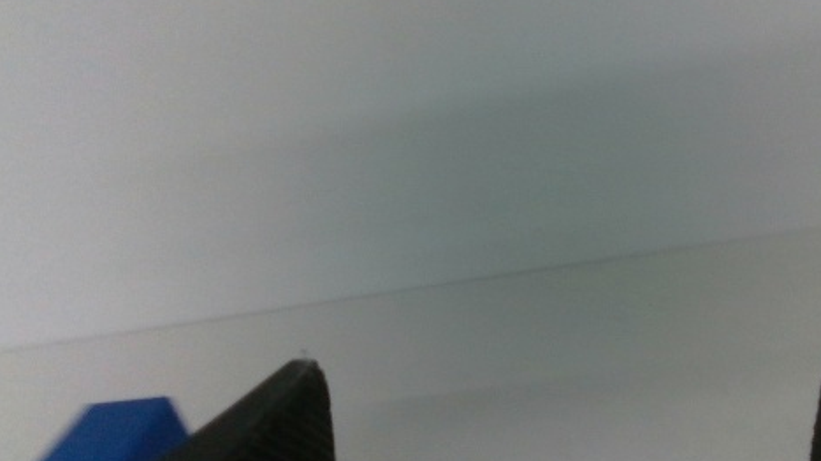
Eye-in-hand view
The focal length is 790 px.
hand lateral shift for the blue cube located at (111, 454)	left by 20 centimeters
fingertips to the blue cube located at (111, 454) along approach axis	21 centimeters
